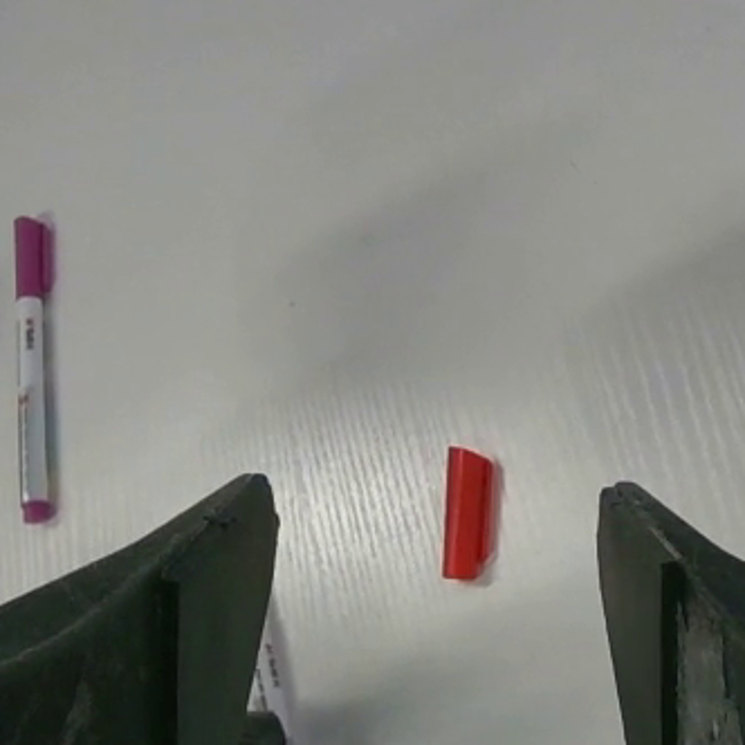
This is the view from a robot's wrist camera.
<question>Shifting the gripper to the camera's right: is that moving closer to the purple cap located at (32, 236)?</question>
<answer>No.</answer>
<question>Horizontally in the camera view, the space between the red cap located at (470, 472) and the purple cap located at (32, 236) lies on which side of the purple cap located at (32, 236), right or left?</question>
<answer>Right.</answer>
